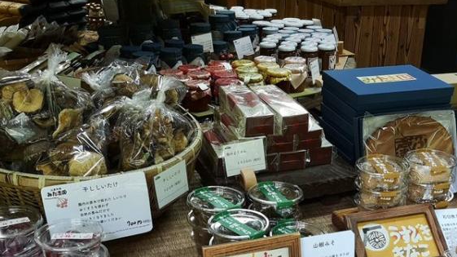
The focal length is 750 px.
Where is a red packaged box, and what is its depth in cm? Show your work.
Pixel: (284, 110)
Edge pixels: (262, 86), (305, 132)
Apparent size = √((305 − 262)² + (132 − 86)²) = 63 px
Real size ≈ 12.0 cm
Depth = focal length × real size ÷ apparent size = 750 × 12.0 ÷ 63 = 142.9 cm
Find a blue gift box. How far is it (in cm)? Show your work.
Pixel: (385, 89)
Edge pixels: (323, 87), (452, 90)
Apparent size = √((452 − 323)² + (90 − 87)²) = 129 px
Real size ≈ 26.1 cm
Depth = focal length × real size ÷ apparent size = 750 × 26.1 ÷ 129 = 151.7 cm
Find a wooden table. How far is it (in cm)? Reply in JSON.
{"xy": [350, 9], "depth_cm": 318.2}
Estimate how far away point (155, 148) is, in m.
1.333
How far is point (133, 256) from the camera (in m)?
1.363
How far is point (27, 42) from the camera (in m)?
1.926
